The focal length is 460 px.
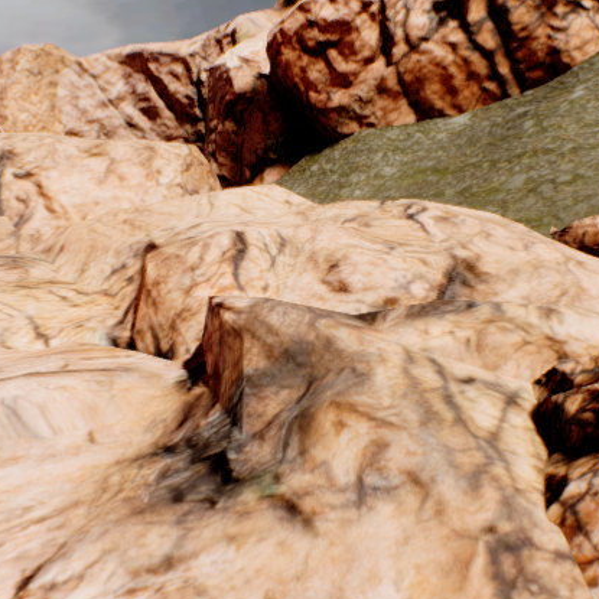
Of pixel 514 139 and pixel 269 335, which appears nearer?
pixel 269 335

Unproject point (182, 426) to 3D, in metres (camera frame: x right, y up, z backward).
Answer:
(-2.09, -2.27, -8.50)

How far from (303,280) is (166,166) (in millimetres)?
20156

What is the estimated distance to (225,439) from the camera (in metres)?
7.38

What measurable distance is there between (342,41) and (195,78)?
2520cm

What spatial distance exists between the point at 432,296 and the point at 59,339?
10.4 meters

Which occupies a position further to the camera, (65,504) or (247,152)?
(247,152)

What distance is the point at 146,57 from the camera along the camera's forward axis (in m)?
55.1

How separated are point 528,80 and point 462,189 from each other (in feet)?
50.6

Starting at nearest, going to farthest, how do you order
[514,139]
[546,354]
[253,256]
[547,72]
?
[546,354]
[253,256]
[514,139]
[547,72]

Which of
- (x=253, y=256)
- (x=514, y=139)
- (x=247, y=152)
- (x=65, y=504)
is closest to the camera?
(x=65, y=504)

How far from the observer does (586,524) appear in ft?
13.5

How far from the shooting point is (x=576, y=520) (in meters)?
4.21

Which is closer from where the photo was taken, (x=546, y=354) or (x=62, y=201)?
(x=546, y=354)

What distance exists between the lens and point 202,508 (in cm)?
590

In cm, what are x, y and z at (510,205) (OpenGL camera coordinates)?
(861, 386, -1839)

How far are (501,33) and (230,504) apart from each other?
3513 cm

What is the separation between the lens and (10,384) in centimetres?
873

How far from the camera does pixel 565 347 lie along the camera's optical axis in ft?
26.2

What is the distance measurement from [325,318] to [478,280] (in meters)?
4.73

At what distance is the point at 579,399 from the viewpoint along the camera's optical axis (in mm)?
5846

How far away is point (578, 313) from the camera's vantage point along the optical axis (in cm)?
859

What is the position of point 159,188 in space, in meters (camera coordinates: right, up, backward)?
(-8.39, 6.75, -27.94)
